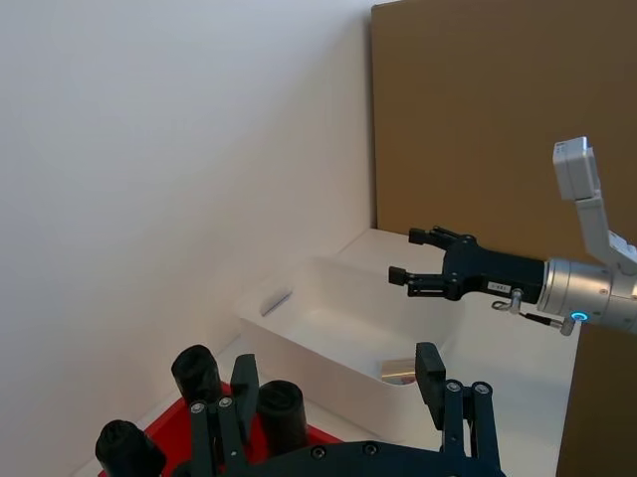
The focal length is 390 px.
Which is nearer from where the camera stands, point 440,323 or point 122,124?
point 122,124

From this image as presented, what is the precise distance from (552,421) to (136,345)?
0.550 metres

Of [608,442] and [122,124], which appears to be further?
[608,442]

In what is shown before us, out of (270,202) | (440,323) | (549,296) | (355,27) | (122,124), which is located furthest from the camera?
(355,27)

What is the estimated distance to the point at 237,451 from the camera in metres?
0.141

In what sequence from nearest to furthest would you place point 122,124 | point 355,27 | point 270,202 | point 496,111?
point 122,124 < point 270,202 < point 496,111 < point 355,27

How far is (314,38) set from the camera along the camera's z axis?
2.353ft

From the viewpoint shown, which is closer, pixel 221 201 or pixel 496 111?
pixel 221 201

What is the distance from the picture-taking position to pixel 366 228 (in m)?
1.033

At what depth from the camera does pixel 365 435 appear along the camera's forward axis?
49.8cm

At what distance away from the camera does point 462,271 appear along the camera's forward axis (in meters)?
0.397

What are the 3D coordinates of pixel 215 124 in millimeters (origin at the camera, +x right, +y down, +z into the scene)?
(-154, -159, 576)

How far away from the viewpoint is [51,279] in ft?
1.393

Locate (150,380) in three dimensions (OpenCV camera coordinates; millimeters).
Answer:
(-240, 210, 554)

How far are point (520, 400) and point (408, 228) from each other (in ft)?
1.684

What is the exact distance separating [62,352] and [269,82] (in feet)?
1.590

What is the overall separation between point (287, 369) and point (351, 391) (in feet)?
0.365

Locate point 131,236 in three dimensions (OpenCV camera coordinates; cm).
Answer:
(-23.9, 0.4, 49.6)

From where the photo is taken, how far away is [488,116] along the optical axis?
2.542 feet

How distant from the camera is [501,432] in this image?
484mm

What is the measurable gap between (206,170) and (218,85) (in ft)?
0.405

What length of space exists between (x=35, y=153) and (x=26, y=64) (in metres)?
0.085

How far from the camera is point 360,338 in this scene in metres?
0.653
